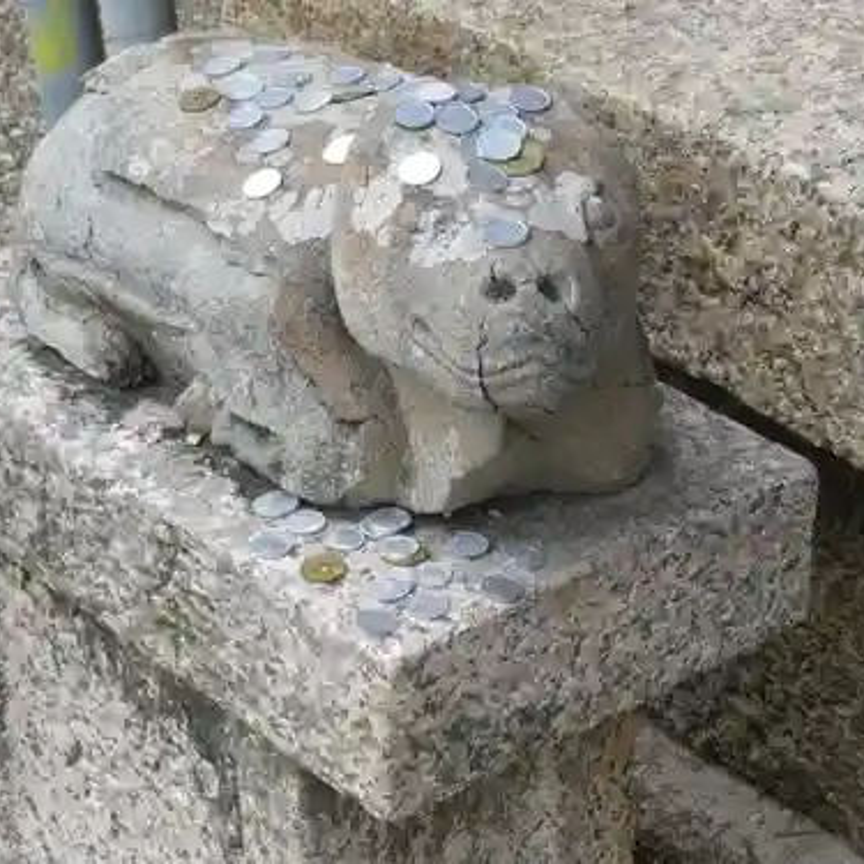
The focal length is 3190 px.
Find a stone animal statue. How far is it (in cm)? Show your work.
Location: (349, 273)
Opposite edges: (31, 167), (653, 374)
Apparent size = sqrt((653 - 31)^2 + (374 - 167)^2) = 656 px
Physical size ≈ 29.9 cm
Depth = focal length * physical size / apparent size = 3190 * 29.9 / 656 = 145.4 cm
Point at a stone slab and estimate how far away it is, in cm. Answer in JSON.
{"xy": [302, 634], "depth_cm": 141.9}
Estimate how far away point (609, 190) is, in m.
1.39
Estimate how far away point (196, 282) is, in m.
1.49
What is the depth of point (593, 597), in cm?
144.9
